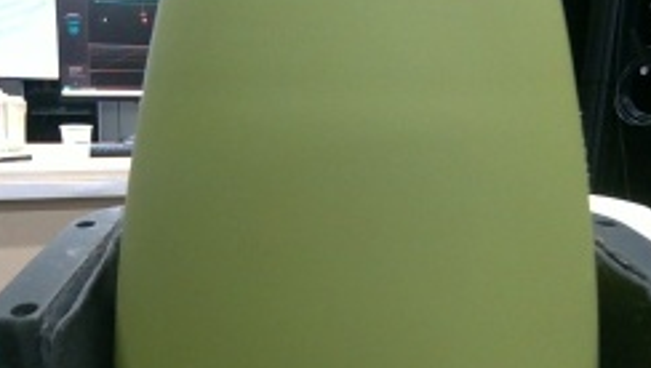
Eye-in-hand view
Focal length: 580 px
Looking through the camera, pixel 521,366 is about 7 cm away.
From where the picture was taken, pixel 22,201 is about 128 cm away.
Checking pixel 374,30 against pixel 121,174, the farther from the camera turns out to be pixel 121,174.
distance from pixel 494,110 to pixel 121,174 is roughly 138 cm
The estimated distance from pixel 382,41 to pixel 22,201 is 140 cm.
